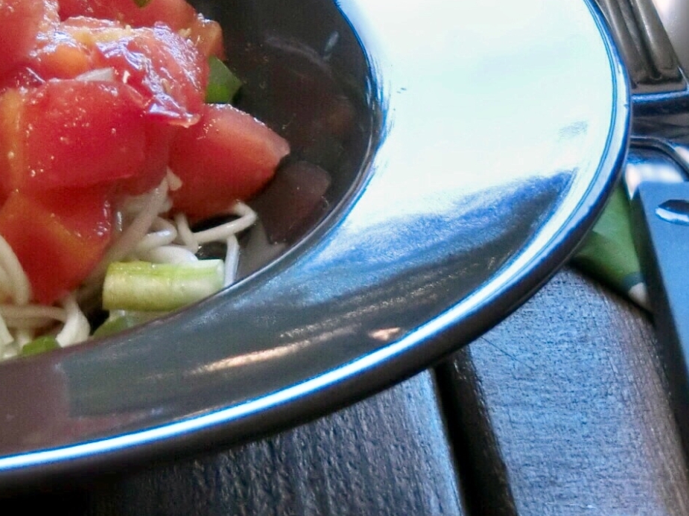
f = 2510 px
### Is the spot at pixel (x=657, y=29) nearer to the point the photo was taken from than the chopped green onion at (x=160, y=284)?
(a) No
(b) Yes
a

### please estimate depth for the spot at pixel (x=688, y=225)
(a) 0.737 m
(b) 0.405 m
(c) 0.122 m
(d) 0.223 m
b

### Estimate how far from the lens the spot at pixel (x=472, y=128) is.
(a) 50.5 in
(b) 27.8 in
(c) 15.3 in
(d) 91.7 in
c

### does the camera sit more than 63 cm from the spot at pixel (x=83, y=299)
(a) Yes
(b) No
b

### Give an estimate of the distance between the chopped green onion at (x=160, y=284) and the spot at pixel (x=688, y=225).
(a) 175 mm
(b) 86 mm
b

